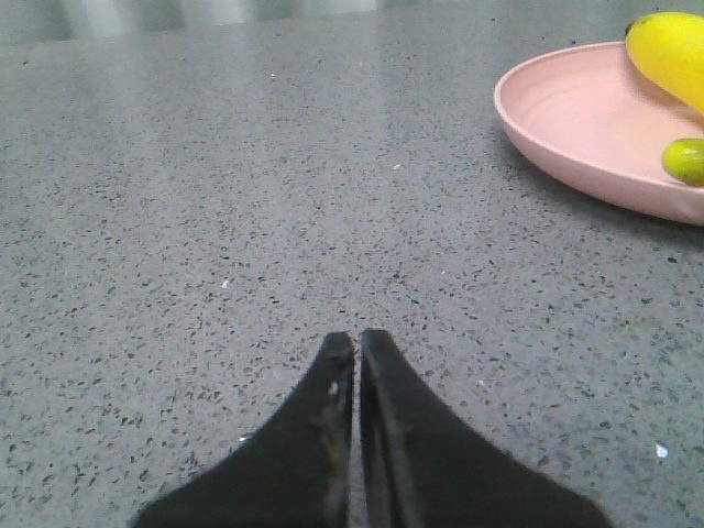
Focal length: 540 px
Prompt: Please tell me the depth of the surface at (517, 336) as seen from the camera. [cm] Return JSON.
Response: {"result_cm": 18.4}

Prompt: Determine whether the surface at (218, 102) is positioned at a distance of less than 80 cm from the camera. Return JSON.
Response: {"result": true}

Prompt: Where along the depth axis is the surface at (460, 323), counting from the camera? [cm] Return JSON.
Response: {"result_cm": 19.1}

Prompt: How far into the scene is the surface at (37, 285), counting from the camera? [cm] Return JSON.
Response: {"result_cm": 22.9}

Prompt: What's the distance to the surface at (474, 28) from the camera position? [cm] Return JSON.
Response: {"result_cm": 52.2}

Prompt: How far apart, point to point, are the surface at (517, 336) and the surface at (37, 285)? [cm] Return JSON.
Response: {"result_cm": 19.3}

